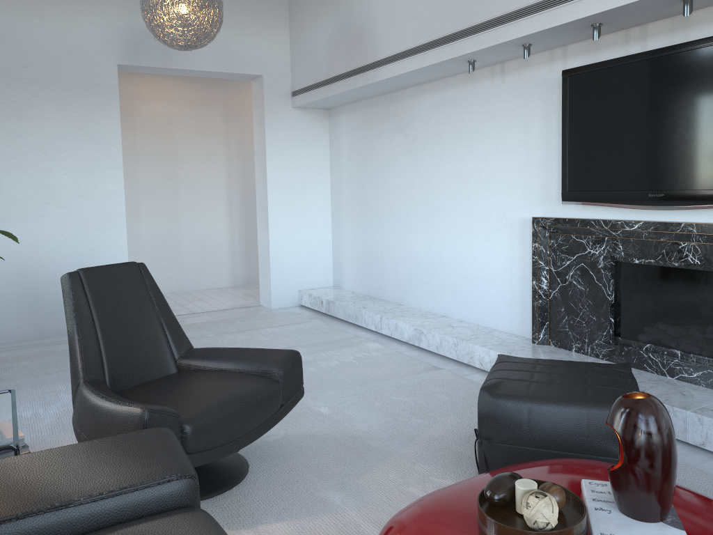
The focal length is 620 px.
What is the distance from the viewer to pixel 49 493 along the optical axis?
1.46m

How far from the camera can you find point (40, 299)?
486 cm

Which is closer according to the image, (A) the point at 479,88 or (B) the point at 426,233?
(A) the point at 479,88

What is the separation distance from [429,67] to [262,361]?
7.78 ft

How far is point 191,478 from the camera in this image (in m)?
1.57

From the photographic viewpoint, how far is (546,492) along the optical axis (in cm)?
141

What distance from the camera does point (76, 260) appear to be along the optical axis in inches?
196

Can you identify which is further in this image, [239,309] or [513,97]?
[239,309]

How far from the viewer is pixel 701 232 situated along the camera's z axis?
2792 mm

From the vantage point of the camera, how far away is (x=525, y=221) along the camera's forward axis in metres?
3.84

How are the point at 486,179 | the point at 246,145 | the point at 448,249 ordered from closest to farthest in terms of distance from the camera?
the point at 486,179
the point at 448,249
the point at 246,145

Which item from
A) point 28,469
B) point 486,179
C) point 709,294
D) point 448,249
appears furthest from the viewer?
point 448,249

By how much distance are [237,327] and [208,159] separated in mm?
2678

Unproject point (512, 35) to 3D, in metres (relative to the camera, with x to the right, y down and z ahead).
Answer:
(0.83, -1.11, 3.30)

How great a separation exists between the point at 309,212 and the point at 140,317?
11.4ft

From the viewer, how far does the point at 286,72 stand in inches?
227

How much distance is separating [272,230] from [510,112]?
2.69 meters

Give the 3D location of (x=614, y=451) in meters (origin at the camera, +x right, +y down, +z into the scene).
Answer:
(0.87, 0.70, 2.08)

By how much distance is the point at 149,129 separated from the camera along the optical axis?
6.72 meters

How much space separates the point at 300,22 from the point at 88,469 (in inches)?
186

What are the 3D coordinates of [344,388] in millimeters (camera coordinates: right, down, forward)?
(-68, 811, 3438)

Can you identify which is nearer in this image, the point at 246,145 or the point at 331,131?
the point at 331,131

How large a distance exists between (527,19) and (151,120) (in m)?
4.71
